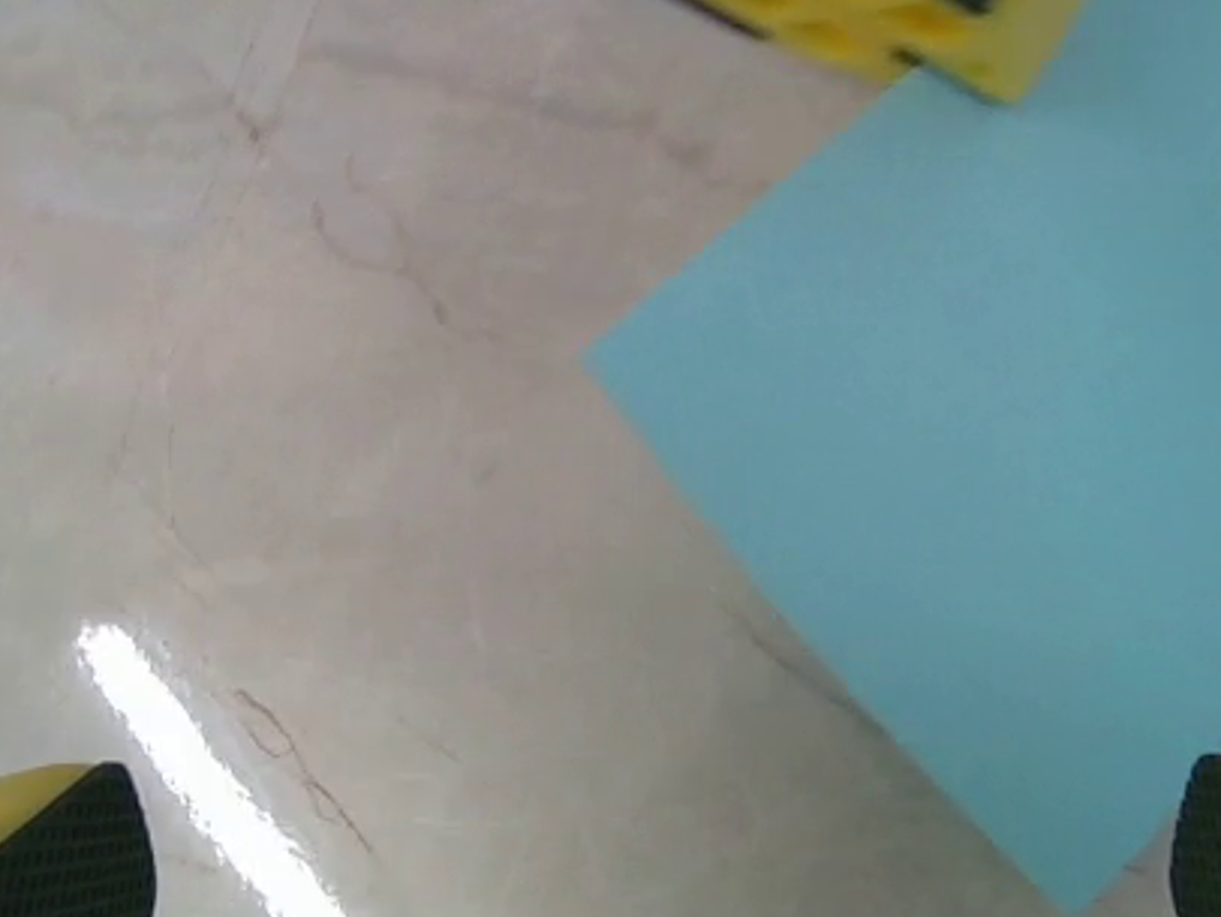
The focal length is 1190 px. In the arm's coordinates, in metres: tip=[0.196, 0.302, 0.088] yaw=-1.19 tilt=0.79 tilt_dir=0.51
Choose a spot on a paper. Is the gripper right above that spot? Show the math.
Paper: pixel (1168, 377)
Spot straight below the gripper: (730, 799)
Error right in the picture ≈ 0.066 m
Error up in the picture ≈ 0.058 m
Picture right, in the arm's axes = (cos(yaw), sin(yaw)) = (cos(-1.19), sin(-1.19)) = (0.372, -0.928)
Picture up, in the arm's axes = (-sin(yaw), cos(yaw)) = (0.928, 0.372)
Move = error right * picture right + error up * picture up = 0.066 * (0.372, -0.928) + 0.058 * (0.928, 0.372) = (0.078, -0.040) m
New position = tip + move = (0.196, 0.302) + (0.078, -0.040) = (0.274, 0.262) m
Distance to move = sqrt(0.078^2 + (-0.040)^2) = 0.088 m
Lined up (within 0.02 m)? 0.088 >= 0.02, so no
